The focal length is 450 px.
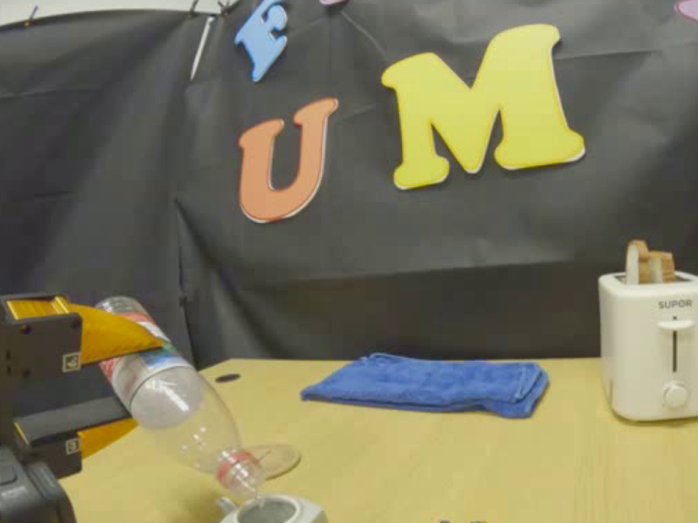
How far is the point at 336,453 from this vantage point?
446 mm

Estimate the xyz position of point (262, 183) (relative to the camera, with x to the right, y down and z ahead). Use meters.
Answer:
(-0.225, -0.224, 1.087)

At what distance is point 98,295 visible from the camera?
3.648 feet

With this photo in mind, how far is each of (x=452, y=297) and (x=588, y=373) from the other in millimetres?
281

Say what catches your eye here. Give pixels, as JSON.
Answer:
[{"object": "water bottle", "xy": [183, 420]}]

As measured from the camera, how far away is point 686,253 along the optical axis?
0.486m

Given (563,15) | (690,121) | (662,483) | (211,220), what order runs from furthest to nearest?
1. (211,220)
2. (563,15)
3. (690,121)
4. (662,483)

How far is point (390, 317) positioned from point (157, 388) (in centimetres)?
61.4

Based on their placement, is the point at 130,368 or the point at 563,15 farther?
the point at 563,15

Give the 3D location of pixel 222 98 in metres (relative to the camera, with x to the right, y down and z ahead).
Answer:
(-0.428, -0.588, 1.271)

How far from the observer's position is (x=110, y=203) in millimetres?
1172

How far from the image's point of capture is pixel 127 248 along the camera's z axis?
118.5 centimetres

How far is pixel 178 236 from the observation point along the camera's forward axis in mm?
1289

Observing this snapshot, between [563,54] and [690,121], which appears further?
[563,54]

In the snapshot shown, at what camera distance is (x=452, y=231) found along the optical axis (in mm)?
747

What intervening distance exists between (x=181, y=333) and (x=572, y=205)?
110.1 centimetres

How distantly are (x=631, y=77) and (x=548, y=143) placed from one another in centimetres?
18.6

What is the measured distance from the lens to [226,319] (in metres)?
1.169
